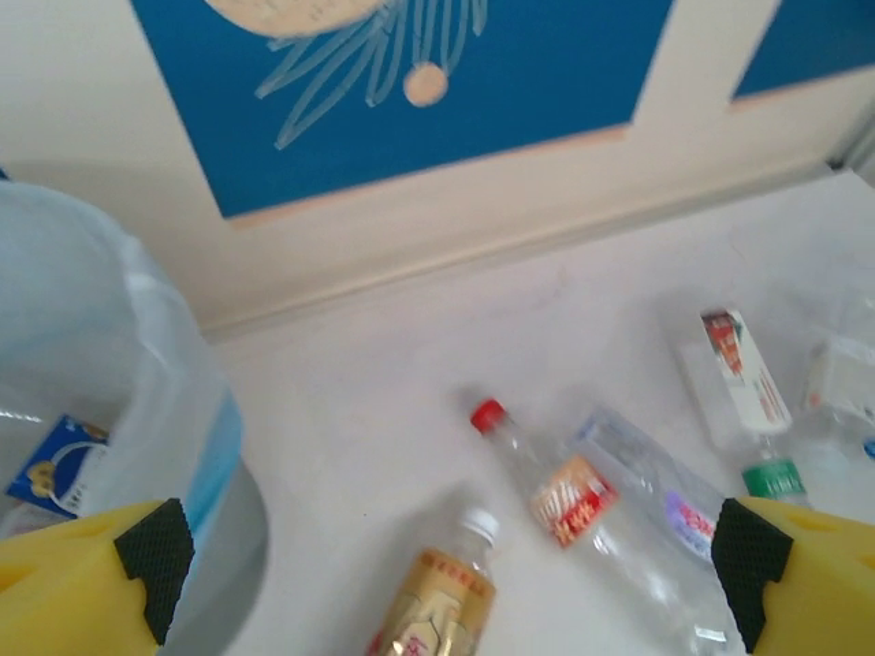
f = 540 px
**Question:** Quick check: fingertips to the white cap, along the approach axis, how far?
**Answer:** roughly 9 inches

**Question:** What's the sideways correction so the jaws line up with the white cap?
**Answer:** right: 1 inch

